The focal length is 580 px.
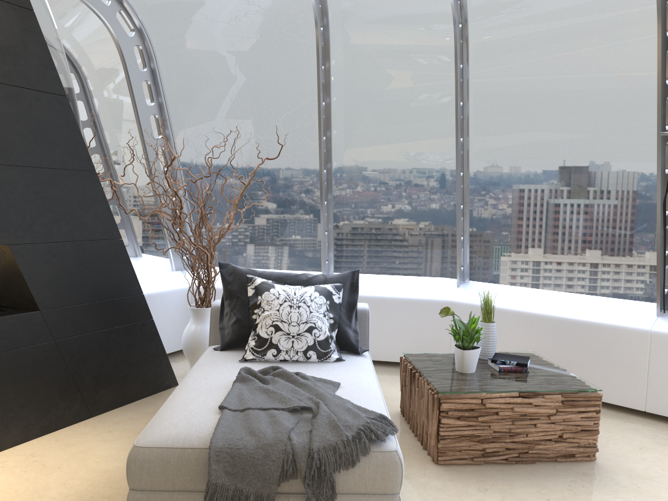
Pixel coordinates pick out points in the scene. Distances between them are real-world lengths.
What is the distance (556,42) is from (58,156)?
3.52m

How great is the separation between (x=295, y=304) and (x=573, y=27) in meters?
2.81

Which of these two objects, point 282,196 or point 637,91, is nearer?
point 637,91

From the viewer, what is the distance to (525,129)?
182 inches

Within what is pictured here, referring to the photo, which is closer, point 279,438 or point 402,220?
point 279,438

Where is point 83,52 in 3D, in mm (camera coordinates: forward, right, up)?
(4611, -1994, 1578)

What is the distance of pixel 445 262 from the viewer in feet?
17.9

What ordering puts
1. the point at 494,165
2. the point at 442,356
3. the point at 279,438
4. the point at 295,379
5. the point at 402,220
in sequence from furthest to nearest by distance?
the point at 402,220, the point at 494,165, the point at 442,356, the point at 295,379, the point at 279,438

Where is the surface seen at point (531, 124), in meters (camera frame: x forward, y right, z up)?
(4.58, 1.57, 1.00)

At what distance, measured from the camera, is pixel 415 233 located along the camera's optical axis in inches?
212

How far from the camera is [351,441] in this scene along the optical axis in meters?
2.42

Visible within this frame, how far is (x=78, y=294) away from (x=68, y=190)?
648 millimetres

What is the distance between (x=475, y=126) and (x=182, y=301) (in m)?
3.02

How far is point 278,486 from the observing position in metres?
2.41

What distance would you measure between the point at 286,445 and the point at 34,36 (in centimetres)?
265

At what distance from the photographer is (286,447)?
92.9 inches

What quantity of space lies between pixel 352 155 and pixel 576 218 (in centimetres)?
197

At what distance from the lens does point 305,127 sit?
17.0 ft

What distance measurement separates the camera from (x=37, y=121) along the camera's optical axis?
10.8 feet

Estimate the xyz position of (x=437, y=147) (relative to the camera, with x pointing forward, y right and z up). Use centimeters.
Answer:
(507, 91, 91)

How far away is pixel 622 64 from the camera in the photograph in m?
4.04

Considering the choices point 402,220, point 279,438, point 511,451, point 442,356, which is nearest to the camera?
point 279,438

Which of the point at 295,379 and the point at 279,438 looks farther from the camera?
the point at 295,379
